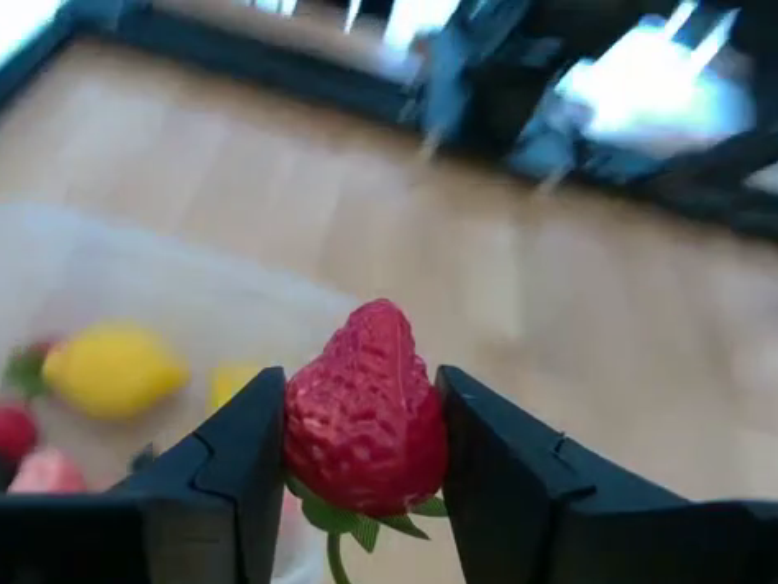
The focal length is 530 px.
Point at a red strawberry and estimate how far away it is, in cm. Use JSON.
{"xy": [366, 448], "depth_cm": 8.8}
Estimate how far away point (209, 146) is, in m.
0.401
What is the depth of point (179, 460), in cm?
6.8
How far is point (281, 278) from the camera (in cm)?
33.9
